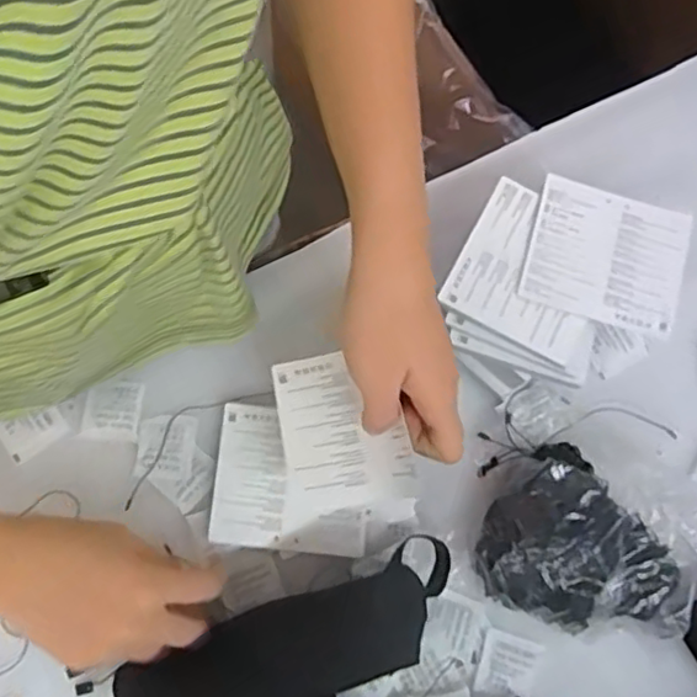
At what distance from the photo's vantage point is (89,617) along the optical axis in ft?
1.251

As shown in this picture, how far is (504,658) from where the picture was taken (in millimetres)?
477

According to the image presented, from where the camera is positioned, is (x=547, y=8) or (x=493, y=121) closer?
(x=493, y=121)

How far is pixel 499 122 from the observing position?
0.777 meters

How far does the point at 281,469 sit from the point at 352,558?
7.3 cm

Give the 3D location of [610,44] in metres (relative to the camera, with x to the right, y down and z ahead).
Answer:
(0.430, -0.500, 1.236)

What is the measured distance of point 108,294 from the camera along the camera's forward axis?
1.225 ft

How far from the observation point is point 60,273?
13.56 inches

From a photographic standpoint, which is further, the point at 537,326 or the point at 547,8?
the point at 547,8

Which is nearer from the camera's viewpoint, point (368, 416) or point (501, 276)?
point (368, 416)

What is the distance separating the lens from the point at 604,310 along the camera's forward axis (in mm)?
477

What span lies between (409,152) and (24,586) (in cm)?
29.2

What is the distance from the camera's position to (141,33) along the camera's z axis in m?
0.227

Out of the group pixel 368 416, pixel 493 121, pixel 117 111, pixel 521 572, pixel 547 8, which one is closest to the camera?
pixel 117 111

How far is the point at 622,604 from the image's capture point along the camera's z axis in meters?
0.437

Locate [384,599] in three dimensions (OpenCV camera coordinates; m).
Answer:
(0.021, 0.148, 0.436)

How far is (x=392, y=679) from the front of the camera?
46.8cm

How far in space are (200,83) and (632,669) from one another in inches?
17.18

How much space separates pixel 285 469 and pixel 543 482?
0.164 meters

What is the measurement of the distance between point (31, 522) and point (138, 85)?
0.249 m

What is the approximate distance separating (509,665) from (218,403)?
0.253 metres

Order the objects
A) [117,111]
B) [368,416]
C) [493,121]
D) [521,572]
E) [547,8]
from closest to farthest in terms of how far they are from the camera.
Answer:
[117,111]
[368,416]
[521,572]
[493,121]
[547,8]

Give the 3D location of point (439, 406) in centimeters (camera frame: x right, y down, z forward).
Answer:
(4.5, 2.9, 37.4)
